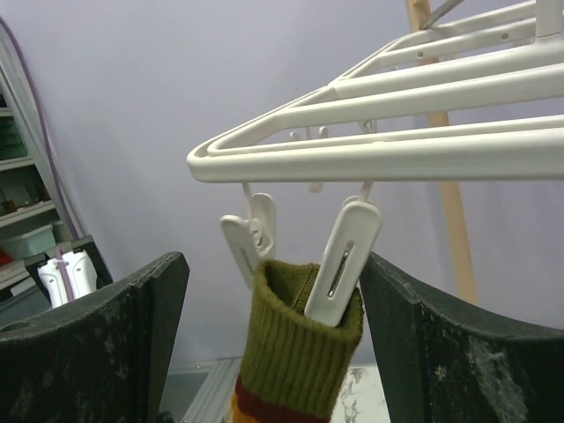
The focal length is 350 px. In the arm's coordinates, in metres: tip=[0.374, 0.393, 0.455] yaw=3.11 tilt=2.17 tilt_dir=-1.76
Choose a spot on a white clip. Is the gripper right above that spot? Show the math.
White clip: at (345, 256)
Spot straight below the gripper: (274, 270)
Offset right in the image ≈ 0.030 m
Offset up in the image ≈ -0.025 m, after correcting for the viewing angle (in raw pixels, the point is above the landing spot)
Image right, in the arm's axes = (cos(yaw), sin(yaw)) = (cos(3.11), sin(3.11)) = (-1.000, 0.032)
Image up, in the arm's axes = (-sin(yaw), cos(yaw)) = (-0.032, -1.000)
Move = offset right · image right + offset up · image up = 0.030 · (-1.000, 0.032) + (-0.025) · (-0.032, -1.000) = (-0.029, 0.026) m
Target = tip + move = (0.374, 0.393) + (-0.029, 0.026) = (0.345, 0.419) m
Length of the move = √((-0.029)² + 0.026²) = 0.039 m
Lined up (within 0.02 m)? 0.039 ≥ 0.02, so no
